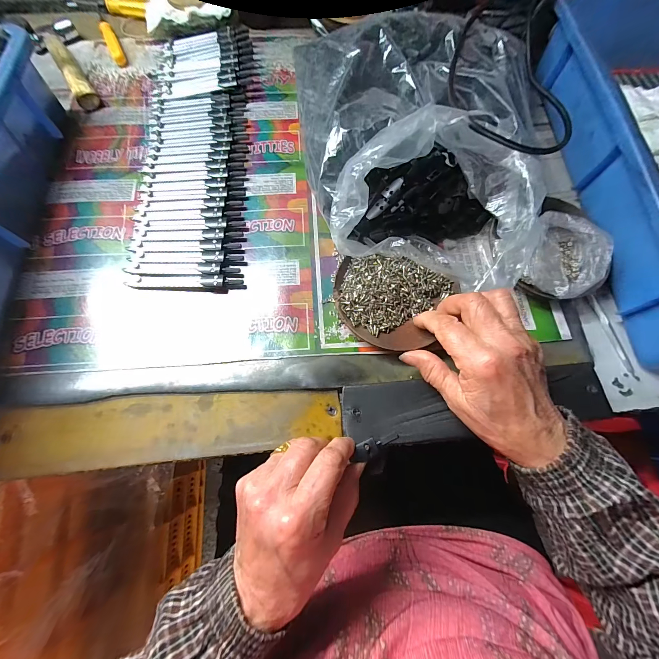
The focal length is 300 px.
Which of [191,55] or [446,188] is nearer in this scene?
[446,188]

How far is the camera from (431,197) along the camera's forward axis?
0.31m

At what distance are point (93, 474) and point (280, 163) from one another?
1.799ft

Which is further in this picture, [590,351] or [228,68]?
[228,68]

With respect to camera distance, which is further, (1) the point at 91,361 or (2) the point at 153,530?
(2) the point at 153,530

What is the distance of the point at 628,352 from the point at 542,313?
8.4 centimetres

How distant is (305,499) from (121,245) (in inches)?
12.09

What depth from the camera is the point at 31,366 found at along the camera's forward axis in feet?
0.87

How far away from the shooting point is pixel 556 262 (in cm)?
27.7

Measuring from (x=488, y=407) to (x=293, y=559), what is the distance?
0.15 m

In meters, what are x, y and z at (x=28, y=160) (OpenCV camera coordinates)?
(-0.307, -0.172, 0.306)

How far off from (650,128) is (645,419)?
0.35 m

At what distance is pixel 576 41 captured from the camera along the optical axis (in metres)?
0.32

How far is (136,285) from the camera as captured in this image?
0.967 feet

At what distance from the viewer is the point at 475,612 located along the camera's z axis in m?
0.24

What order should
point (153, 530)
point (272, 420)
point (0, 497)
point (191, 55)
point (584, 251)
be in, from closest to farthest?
1. point (272, 420)
2. point (584, 251)
3. point (0, 497)
4. point (191, 55)
5. point (153, 530)

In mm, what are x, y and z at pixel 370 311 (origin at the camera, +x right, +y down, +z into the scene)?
(38, -16, 275)

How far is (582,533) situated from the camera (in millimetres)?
196

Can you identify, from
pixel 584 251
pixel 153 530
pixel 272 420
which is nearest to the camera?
pixel 272 420

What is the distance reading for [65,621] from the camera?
1.297ft

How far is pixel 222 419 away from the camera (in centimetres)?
25.6

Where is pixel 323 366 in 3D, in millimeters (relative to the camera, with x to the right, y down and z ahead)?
(-5, 33, 268)

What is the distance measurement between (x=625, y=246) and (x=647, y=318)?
0.230ft
